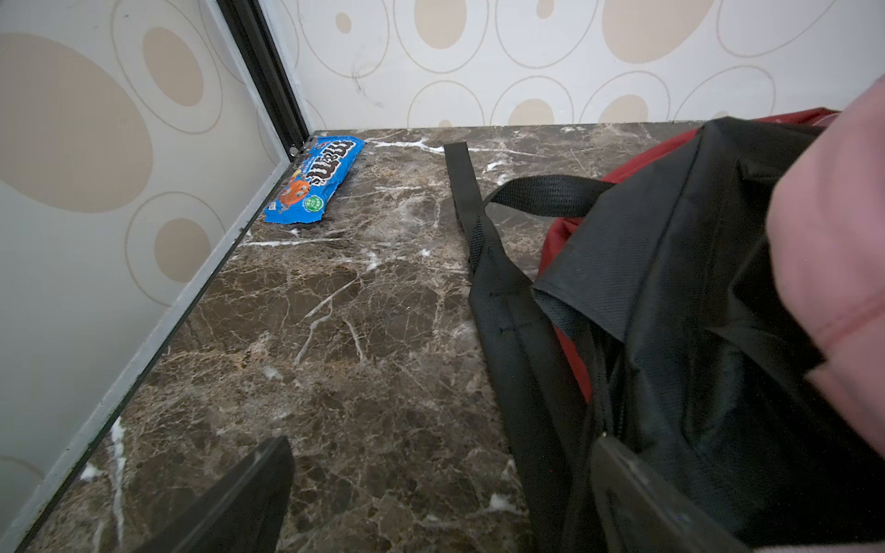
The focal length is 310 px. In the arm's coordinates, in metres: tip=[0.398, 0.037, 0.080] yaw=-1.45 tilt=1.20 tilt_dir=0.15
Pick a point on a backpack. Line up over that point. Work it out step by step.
Backpack: at (650, 350)
Going straight down, the gripper lands at: (452, 494)
Offset right in the image ~ 0.085 m
Offset up in the image ~ 0.037 m
Image right, in the arm's axes = (cos(yaw), sin(yaw)) = (cos(-1.45), sin(-1.45)) = (0.121, -0.993)
Image up, in the arm's axes = (-sin(yaw), cos(yaw)) = (0.993, 0.121)
Move = offset right * image right + offset up * image up = 0.085 * (0.121, -0.993) + 0.037 * (0.993, 0.121) = (0.047, -0.080) m
Target = tip + move = (0.398, 0.037) + (0.047, -0.080) = (0.445, -0.043) m
Length of the move = sqrt(0.047**2 + (-0.080)**2) = 0.093 m
Lined up before moving (within 0.02 m)? 0.093 >= 0.02, so no
